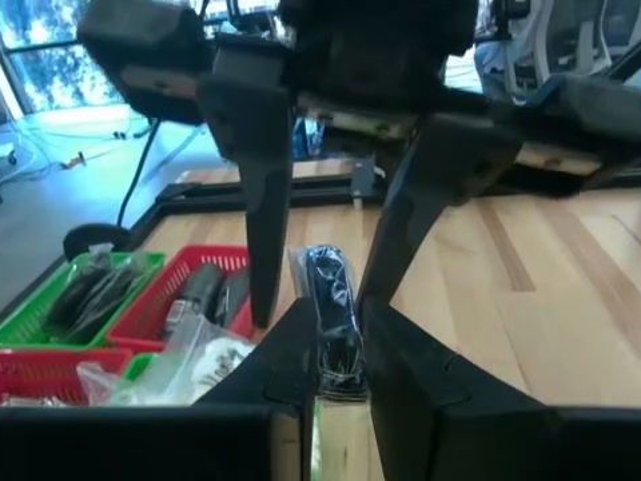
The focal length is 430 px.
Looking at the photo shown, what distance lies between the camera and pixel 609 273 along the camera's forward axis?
1.463 ft

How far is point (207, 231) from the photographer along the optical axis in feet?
2.051

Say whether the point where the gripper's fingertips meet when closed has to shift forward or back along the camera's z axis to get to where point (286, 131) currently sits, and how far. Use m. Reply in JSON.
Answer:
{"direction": "forward", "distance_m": 0.022}

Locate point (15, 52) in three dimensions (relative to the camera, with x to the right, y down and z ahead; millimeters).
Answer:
(-3059, -1882, 4193)

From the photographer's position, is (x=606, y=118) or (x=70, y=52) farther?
(x=70, y=52)

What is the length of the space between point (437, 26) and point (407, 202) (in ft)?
0.175

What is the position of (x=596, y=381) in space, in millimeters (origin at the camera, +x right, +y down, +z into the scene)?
(212, 109, 337)

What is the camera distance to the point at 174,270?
45.3 centimetres

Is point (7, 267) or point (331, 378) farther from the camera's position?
point (7, 267)

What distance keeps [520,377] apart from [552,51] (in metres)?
2.631

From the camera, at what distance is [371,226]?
0.582 metres

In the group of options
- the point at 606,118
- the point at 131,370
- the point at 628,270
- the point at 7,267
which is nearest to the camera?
the point at 606,118

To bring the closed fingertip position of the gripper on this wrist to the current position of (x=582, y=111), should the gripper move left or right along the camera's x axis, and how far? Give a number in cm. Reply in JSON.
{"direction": "right", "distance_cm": 6.9}

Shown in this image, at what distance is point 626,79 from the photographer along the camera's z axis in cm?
52.7

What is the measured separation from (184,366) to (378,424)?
0.699ft

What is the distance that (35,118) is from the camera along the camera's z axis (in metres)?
4.444

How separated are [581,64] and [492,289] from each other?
102.26 inches

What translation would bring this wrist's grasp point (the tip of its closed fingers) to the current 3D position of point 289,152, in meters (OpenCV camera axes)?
(-0.016, -0.047, 0.026)

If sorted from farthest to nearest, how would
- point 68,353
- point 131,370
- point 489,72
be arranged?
point 489,72 > point 68,353 > point 131,370

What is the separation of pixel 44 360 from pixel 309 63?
34.8 cm

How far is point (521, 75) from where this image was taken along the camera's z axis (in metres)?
2.518

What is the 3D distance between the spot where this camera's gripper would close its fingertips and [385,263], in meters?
0.030

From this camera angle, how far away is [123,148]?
4067mm

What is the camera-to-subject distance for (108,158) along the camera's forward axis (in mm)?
3871

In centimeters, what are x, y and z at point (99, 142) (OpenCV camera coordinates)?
(-220.5, -97.8, 421.9)

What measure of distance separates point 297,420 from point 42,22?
529.6 cm

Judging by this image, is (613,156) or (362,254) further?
(362,254)
